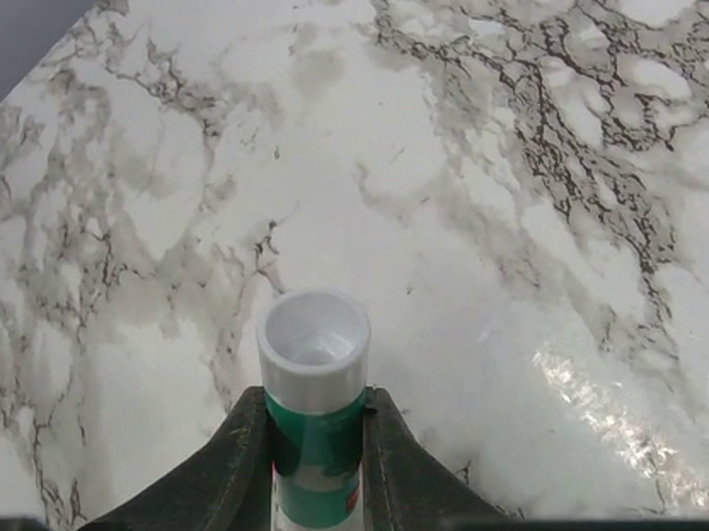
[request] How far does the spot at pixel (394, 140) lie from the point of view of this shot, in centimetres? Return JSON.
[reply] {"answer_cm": 23.8}
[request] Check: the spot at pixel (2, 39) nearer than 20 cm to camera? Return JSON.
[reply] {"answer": false}
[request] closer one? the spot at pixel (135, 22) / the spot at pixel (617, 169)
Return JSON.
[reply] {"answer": "spot at pixel (617, 169)"}
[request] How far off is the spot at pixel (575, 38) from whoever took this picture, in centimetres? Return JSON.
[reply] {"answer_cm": 22.0}
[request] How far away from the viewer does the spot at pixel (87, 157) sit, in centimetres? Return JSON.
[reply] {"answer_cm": 33.3}
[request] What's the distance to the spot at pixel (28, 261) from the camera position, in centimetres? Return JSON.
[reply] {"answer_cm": 31.8}
